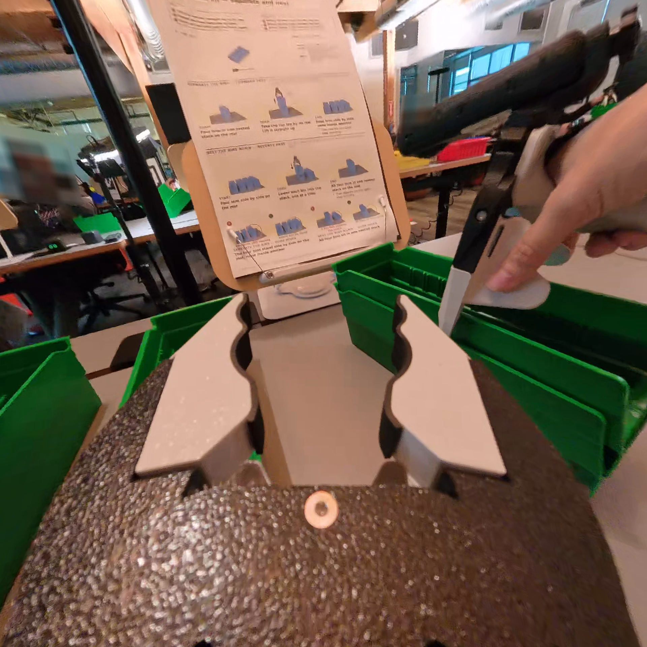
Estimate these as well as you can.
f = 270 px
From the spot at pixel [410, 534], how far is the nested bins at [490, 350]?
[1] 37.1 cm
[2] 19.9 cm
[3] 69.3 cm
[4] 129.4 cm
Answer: 2
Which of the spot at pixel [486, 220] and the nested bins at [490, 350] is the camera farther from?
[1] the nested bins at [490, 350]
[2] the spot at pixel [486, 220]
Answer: 1
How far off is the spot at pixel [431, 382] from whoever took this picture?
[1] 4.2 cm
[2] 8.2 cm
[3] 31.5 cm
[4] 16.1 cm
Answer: 2
